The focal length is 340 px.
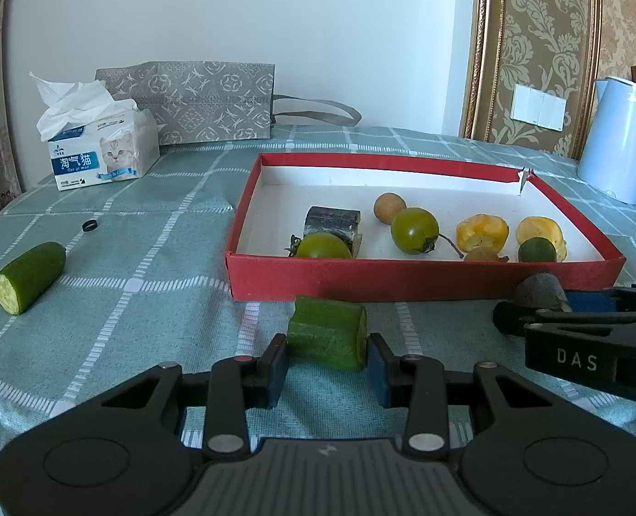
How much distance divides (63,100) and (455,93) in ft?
2.570

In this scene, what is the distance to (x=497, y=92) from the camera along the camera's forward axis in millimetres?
653

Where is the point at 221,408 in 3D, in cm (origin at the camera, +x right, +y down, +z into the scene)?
(-2.3, 3.6, 7.4)

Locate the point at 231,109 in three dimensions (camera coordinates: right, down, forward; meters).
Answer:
(-0.131, -0.224, 0.471)

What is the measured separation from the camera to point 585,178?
509mm

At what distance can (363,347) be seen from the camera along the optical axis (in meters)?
0.151

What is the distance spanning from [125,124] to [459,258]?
1.265 feet

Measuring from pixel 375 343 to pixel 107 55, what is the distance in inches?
36.80

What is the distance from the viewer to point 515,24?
55.8cm

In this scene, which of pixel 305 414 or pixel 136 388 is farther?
pixel 305 414

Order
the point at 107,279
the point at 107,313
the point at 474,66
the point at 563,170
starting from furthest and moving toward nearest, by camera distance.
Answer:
the point at 474,66, the point at 563,170, the point at 107,279, the point at 107,313

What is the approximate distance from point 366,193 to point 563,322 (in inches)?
9.44

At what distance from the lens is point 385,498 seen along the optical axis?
0.045 m

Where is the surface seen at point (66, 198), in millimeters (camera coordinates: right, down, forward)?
(-308, -73, 331)

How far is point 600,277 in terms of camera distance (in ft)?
0.693

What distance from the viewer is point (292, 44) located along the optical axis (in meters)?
0.678

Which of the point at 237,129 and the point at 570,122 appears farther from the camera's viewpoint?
the point at 570,122

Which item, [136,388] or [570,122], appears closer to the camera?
[136,388]

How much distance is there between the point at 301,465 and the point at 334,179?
32.3 cm

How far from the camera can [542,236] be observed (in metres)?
0.244

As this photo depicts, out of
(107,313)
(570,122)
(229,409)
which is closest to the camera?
(229,409)

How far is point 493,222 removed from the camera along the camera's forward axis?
10.02 inches

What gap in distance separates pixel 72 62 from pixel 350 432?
3.369 feet
